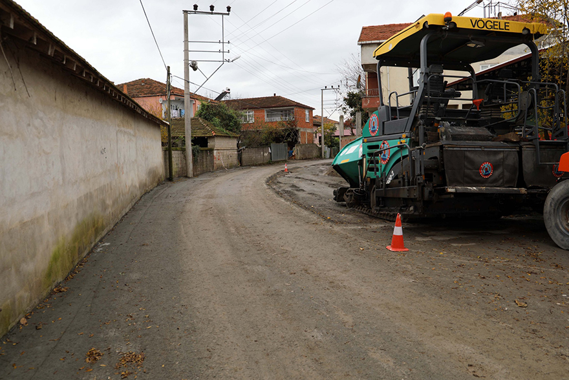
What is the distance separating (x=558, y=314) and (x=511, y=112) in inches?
194

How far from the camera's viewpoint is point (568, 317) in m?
3.82

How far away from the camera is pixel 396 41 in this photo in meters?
8.00

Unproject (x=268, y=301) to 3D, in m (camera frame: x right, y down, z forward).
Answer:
(-0.18, 1.24, 4.50)

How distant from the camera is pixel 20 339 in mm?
3771

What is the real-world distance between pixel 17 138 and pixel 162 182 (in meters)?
16.1

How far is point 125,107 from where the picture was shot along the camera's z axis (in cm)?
1162

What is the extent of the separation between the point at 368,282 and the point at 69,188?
4.53 m

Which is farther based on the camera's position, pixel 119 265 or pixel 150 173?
pixel 150 173

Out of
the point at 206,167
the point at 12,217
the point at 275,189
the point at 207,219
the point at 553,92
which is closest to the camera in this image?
the point at 12,217

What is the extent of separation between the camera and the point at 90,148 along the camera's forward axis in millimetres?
7477

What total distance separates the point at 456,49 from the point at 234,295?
666cm

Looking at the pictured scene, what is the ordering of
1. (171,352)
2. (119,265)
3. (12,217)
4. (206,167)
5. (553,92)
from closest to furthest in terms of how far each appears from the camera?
(171,352) < (12,217) < (119,265) < (553,92) < (206,167)

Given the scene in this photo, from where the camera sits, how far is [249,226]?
890cm

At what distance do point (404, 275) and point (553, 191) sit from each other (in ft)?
9.53

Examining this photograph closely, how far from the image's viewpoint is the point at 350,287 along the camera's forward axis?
488 cm

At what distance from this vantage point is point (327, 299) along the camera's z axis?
4504 millimetres

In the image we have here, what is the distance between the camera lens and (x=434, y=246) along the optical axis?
22.1ft

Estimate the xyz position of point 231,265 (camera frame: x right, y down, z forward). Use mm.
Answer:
(-776, 1114, 5969)

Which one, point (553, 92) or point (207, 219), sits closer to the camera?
point (553, 92)

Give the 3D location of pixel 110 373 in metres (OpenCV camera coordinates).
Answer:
(-1.35, 1.42, 3.15)

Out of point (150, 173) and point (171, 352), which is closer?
point (171, 352)

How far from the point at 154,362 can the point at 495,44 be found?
795cm
